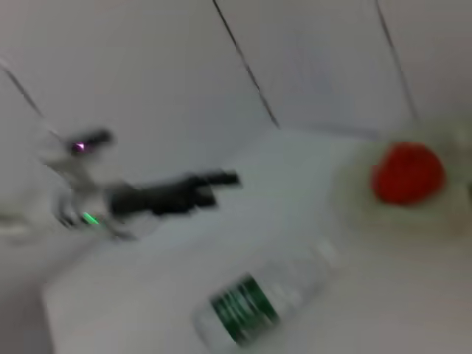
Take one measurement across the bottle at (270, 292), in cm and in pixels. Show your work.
True size: about 15.6 cm
Edge pixels: (202, 339), (318, 261)
Size in pixels = sqrt((318 - 202)^2 + (339 - 261)^2) = 140 px
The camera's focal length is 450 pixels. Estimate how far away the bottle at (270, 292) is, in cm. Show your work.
Distance = focal length * true size / size in pixels = 450 * 15.6 / 140 = 50.1 cm
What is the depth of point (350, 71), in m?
0.706
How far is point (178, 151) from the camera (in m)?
0.981
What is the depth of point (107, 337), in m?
0.574
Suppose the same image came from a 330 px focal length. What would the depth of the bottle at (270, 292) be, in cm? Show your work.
Distance = focal length * true size / size in pixels = 330 * 15.6 / 140 = 36.8 cm
